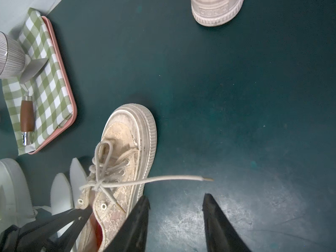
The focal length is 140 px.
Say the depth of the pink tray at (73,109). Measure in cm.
33.8 cm

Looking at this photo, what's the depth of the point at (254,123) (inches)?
8.0 in

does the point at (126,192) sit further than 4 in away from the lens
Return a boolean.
true

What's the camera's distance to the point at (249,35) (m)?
0.208 m

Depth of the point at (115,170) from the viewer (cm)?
22.8 cm

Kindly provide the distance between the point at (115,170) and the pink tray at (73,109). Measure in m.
0.204 m

